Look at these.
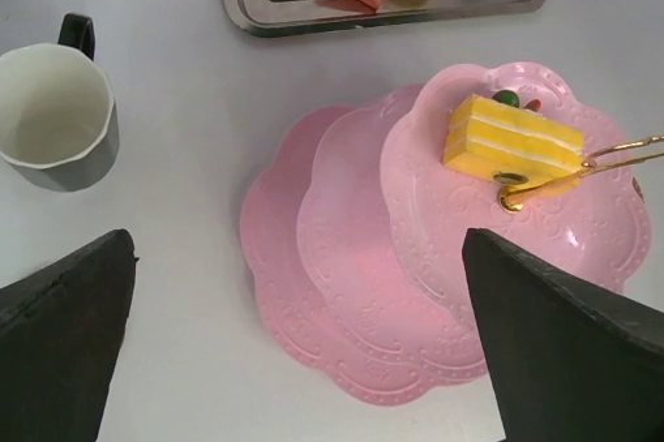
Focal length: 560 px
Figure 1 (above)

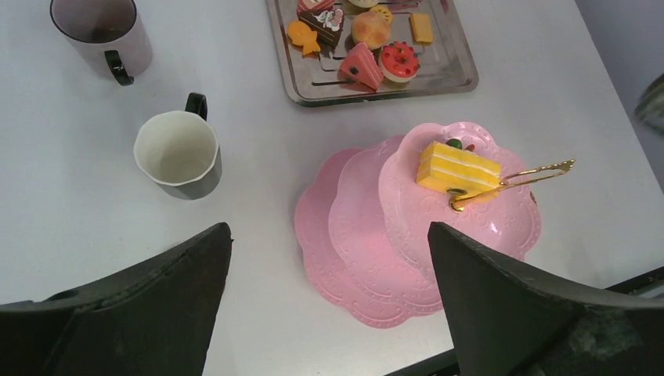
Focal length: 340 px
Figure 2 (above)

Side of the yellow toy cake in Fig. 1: right.
